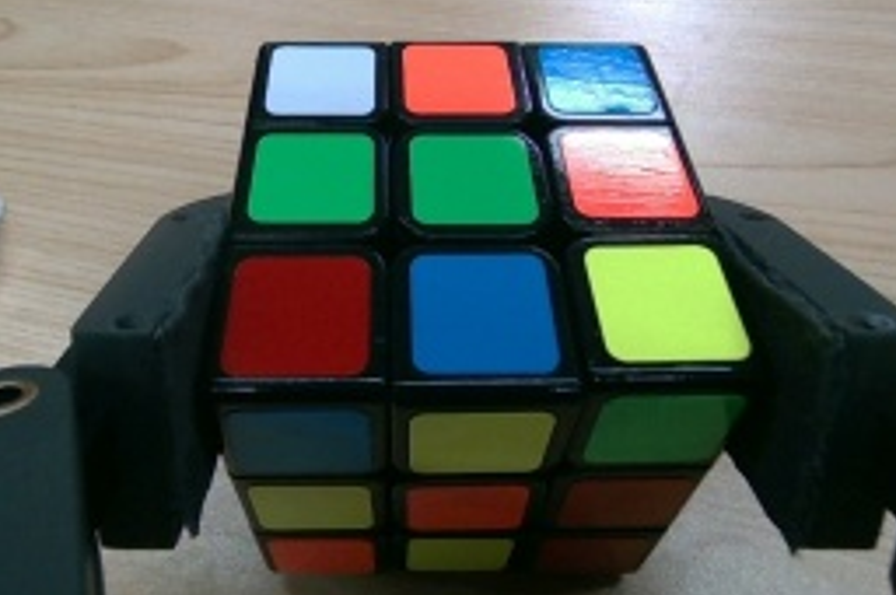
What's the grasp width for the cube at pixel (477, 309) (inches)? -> 2.0 in
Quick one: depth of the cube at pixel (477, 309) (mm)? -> 72 mm
